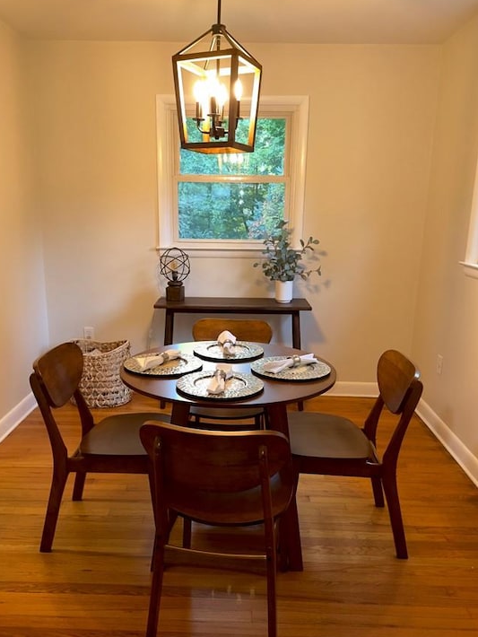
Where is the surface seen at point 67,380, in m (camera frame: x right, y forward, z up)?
(-0.72, 2.07, -0.26)

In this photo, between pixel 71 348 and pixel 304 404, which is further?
pixel 304 404

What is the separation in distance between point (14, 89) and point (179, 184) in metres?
1.18

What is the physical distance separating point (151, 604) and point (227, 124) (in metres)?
1.59

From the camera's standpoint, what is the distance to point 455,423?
9.57 ft

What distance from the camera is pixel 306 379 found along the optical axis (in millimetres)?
1951

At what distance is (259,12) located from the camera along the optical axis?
283 centimetres

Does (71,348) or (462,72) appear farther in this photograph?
(462,72)

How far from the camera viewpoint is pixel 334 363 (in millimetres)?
3770

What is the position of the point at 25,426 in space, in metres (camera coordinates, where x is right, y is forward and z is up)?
(-1.37, 3.16, -0.70)

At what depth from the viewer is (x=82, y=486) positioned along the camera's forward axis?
2.38 meters

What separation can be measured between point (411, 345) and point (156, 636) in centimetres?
278

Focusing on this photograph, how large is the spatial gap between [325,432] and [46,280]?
2.51 metres

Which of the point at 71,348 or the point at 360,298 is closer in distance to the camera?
the point at 71,348

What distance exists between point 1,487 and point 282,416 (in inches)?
61.1

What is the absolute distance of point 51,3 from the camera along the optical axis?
274 centimetres

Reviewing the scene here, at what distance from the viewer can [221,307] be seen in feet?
11.1

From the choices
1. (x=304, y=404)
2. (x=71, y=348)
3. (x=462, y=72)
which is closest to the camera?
(x=71, y=348)

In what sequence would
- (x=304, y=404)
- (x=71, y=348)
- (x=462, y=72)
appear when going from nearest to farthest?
(x=71, y=348)
(x=462, y=72)
(x=304, y=404)

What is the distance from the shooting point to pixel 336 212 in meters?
3.58

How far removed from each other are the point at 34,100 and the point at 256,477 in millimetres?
3153

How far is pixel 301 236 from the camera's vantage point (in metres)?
3.61

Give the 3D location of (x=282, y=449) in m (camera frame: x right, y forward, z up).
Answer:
(0.12, 1.38, -0.37)
